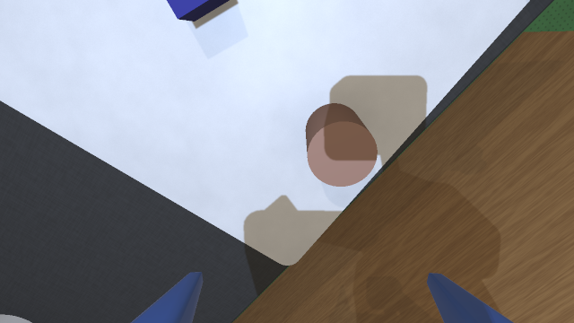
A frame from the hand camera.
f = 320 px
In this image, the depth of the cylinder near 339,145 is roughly 21.3 centimeters.
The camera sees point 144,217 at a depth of 31.1 centimeters.
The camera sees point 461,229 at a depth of 56.5 centimeters.
